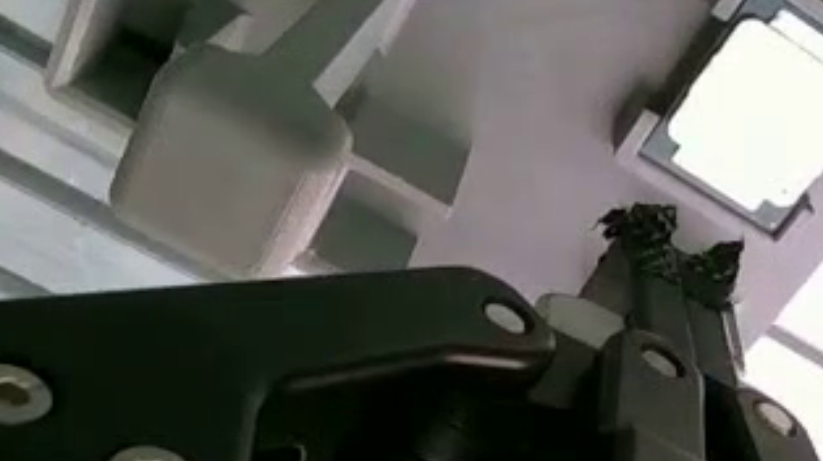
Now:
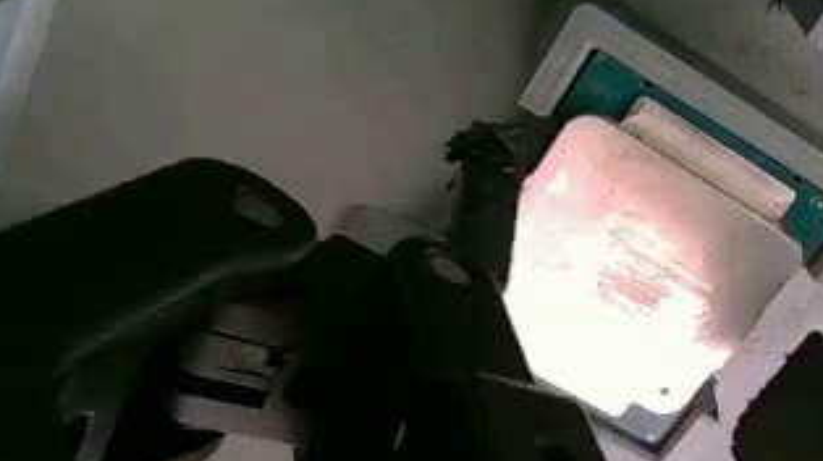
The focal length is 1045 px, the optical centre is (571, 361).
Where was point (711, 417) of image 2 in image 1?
[810, 212]
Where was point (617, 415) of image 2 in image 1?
[753, 209]
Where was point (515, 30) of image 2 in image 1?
out of view
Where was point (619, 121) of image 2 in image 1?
[769, 23]
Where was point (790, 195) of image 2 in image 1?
out of view
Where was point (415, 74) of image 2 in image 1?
out of view
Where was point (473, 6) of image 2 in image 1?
out of view
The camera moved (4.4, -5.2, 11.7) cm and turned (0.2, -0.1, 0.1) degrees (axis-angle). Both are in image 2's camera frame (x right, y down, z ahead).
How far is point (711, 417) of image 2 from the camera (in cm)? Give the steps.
Same point in image 1: (810, 212)
Lens distortion: small
Without the rotation = (810, 212) rotated by (-0.2, 0.1, -0.1) degrees = (812, 215)
Disparity in y = 215 - 417 = -202 px
Pixels from centre = 215 - 361 = -146 px
Depth = (focal length × move down - pixels from centre × move ahead) / disparity = (1045 × (-5.2) - (-146) × 11.7) / (-202) = (-5434 - (-1708.2)) / (-202) = -3725.8 / (-202) = 18.4 cm
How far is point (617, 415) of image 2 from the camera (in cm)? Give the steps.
Same point in image 1: (753, 209)
Lens distortion: small
Without the rotation = (753, 209) rotated by (-0.2, 0.1, -0.1) degrees = (755, 212)
Disparity in y = 212 - 415 = -203 px
Pixels from centre = 212 - 361 = -149 px
Depth = (focal length × move down - pixels from centre × move ahead) / disparity = (1045 × (-5.2) - (-149) × 11.7) / (-203) = (-5434 - (-1743.3)) / (-203) = -3690.7 / (-203) = 18.2 cm
